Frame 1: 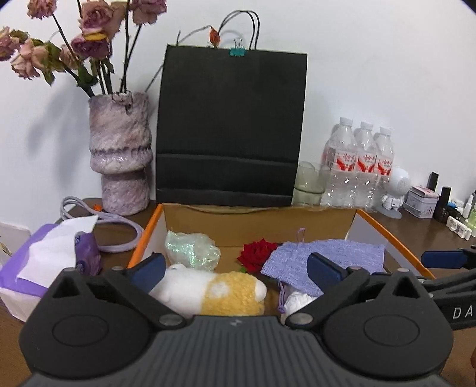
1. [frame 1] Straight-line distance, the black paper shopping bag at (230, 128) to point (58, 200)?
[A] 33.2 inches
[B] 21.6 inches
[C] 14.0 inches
[B] 21.6 inches
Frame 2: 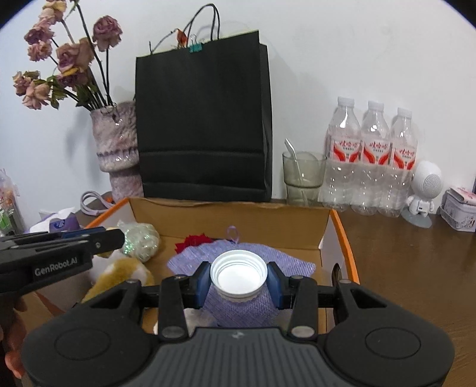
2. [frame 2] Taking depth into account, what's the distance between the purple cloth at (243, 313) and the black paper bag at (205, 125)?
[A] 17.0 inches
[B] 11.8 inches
[B] 11.8 inches
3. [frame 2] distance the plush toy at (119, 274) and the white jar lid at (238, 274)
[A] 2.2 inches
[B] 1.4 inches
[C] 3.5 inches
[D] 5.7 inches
[D] 5.7 inches
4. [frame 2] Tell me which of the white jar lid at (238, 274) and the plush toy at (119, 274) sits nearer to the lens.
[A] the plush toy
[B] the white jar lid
[B] the white jar lid
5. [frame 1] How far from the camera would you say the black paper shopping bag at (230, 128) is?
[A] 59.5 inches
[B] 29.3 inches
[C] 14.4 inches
[C] 14.4 inches
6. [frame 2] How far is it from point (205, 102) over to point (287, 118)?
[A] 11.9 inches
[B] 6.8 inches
[B] 6.8 inches
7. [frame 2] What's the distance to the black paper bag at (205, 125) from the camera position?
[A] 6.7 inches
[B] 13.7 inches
[B] 13.7 inches
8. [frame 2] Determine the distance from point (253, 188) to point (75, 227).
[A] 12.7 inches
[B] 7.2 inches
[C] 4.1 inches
[A] 12.7 inches
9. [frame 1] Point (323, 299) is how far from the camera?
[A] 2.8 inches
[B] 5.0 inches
[A] 2.8 inches
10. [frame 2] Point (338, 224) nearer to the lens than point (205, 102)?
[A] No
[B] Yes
[B] Yes
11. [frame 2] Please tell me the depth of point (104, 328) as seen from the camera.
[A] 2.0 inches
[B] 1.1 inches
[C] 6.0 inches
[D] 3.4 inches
[A] 2.0 inches
